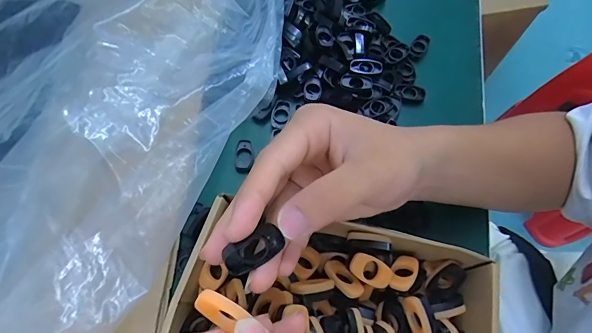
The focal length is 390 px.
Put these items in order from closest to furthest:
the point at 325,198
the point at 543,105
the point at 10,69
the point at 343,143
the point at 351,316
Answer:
the point at 325,198
the point at 343,143
the point at 351,316
the point at 10,69
the point at 543,105

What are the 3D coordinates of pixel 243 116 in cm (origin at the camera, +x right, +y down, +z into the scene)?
(-3.0, -2.8, 21.7)

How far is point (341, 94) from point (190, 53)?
18.3 cm

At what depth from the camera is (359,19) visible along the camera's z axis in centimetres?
42.6

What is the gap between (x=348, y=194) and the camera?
20.1 centimetres

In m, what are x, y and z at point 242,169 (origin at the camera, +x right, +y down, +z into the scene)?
(-0.051, 0.003, 0.369)

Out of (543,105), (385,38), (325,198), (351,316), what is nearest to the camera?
(325,198)

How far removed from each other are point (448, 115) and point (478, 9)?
17.2 cm

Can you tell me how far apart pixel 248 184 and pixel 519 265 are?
402 mm

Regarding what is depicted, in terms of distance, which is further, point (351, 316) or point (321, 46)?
point (321, 46)

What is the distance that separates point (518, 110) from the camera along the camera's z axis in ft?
3.458

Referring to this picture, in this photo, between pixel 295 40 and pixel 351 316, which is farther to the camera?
pixel 295 40

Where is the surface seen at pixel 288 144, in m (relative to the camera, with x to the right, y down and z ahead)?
(-0.004, -0.012, 0.211)

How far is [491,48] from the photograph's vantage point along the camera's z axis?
1.245 meters

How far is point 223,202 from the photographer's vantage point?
0.278m

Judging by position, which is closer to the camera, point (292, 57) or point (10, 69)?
point (10, 69)

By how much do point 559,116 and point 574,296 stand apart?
0.520ft

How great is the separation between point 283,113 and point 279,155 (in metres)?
0.197

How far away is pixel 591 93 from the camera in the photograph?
86.3cm

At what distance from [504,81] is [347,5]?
128.0cm

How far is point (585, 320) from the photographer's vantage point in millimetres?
312

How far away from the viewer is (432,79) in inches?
16.28

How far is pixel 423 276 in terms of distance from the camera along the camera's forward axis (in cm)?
30.2
